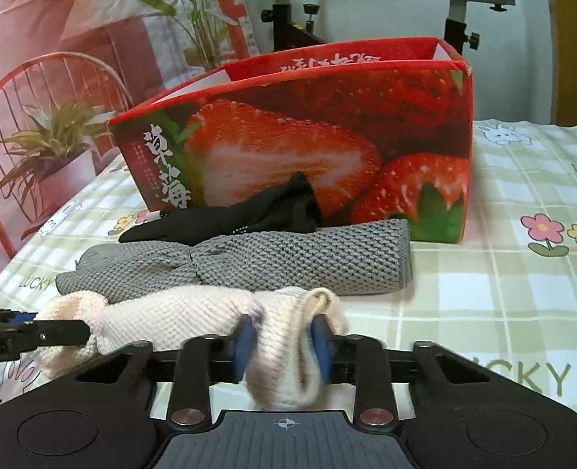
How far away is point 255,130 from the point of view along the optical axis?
0.717ft

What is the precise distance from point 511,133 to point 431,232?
28.6 cm

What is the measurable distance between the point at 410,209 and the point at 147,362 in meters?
0.191

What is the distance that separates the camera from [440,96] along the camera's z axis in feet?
0.514

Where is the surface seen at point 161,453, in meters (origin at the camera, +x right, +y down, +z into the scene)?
(-0.023, 0.039, 0.044)

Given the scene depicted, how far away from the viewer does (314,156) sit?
8.44 inches

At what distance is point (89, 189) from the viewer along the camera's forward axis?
523 mm

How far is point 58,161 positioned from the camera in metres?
0.540

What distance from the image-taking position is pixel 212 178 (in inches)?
10.33

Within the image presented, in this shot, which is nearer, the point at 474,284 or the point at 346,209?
the point at 474,284

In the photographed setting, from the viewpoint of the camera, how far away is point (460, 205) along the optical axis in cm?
19.6

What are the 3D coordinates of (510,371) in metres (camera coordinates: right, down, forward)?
(0.119, 0.071, 0.128)

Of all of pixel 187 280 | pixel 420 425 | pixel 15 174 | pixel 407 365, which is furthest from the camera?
pixel 15 174

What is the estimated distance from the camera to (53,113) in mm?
504

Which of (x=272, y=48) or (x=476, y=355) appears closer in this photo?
(x=476, y=355)

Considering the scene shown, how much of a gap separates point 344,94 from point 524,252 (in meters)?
0.170

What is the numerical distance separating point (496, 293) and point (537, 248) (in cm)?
6.4

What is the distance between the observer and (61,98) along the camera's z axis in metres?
0.510

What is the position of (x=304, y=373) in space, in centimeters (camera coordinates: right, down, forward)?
(0.7, 5.6, 12.2)

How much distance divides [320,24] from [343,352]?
1.418 metres

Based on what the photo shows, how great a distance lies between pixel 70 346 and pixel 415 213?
26.2 centimetres

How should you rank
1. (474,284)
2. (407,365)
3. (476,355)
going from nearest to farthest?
(407,365), (476,355), (474,284)
